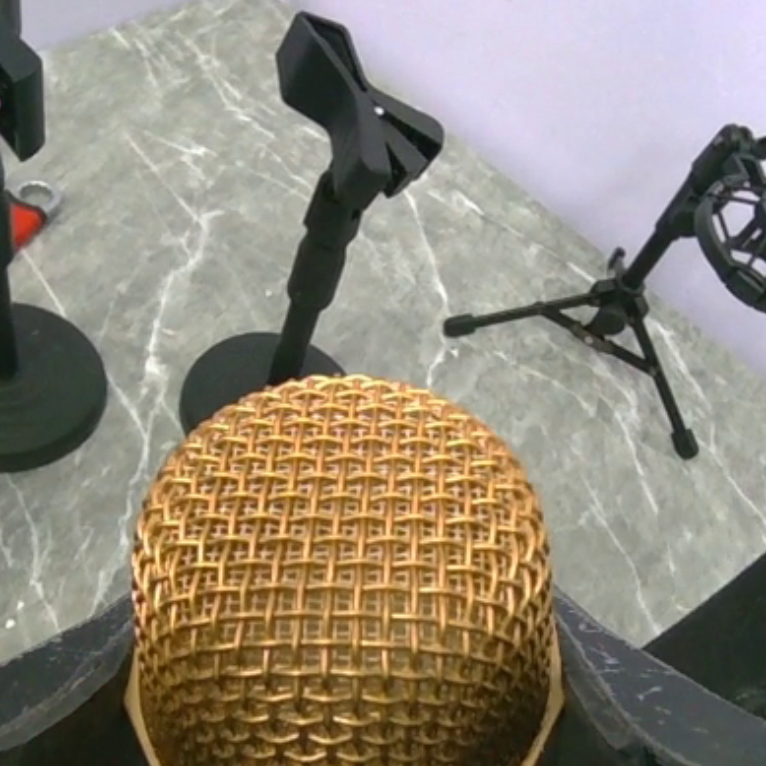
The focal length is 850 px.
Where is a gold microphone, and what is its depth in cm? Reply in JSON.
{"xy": [347, 698], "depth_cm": 8.9}
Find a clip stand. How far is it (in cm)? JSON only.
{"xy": [16, 398], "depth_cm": 46.3}
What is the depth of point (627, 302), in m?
0.586
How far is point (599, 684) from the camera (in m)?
0.090
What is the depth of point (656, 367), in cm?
59.9
